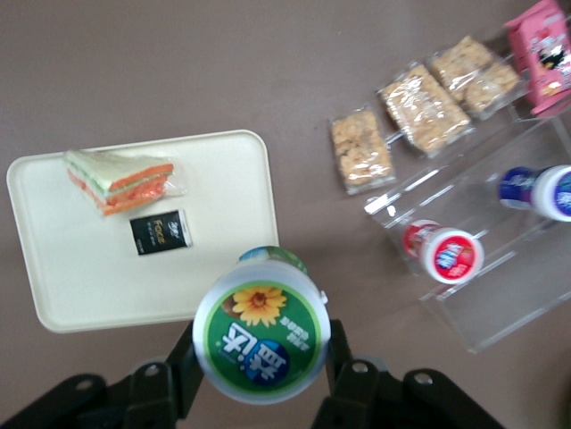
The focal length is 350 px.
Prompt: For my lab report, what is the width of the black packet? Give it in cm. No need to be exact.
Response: 5 cm

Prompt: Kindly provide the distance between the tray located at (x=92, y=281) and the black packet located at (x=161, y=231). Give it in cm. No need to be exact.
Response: 15 cm

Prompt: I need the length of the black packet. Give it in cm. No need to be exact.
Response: 8 cm

